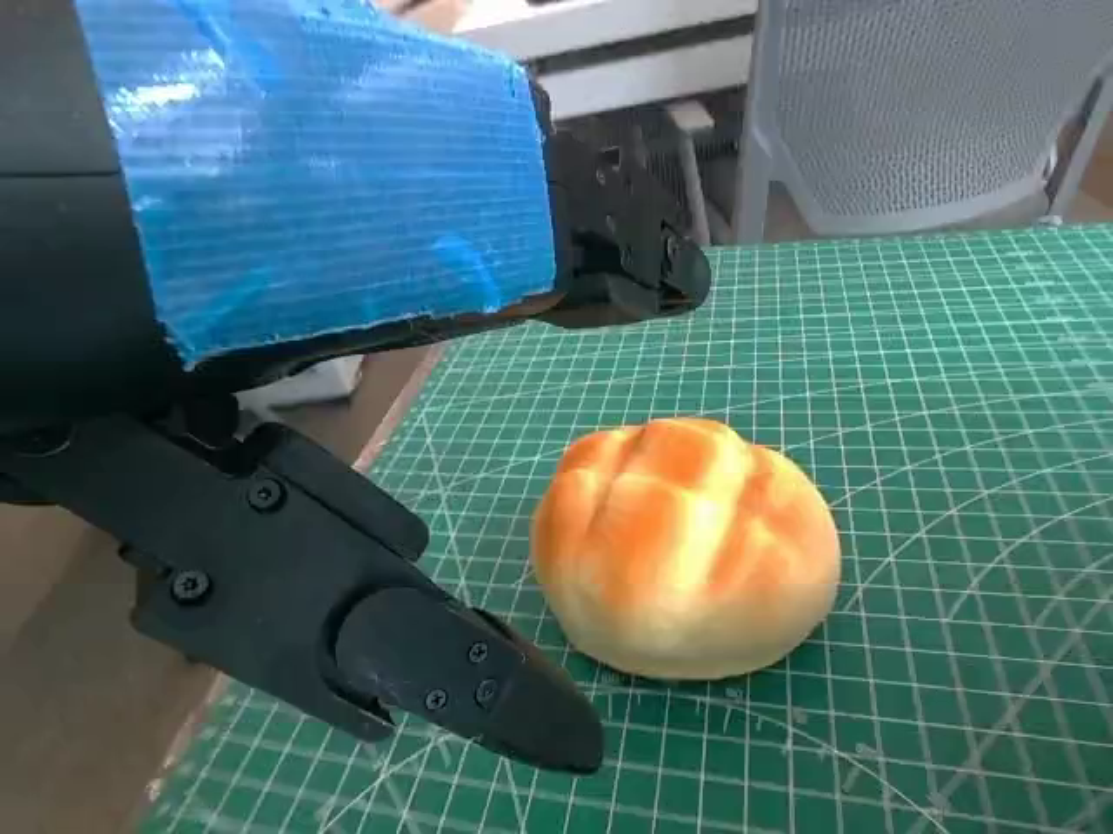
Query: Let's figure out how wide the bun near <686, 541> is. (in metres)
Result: That'd be about 0.076 metres.
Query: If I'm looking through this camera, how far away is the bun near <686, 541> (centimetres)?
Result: Maybe 15.4 centimetres.
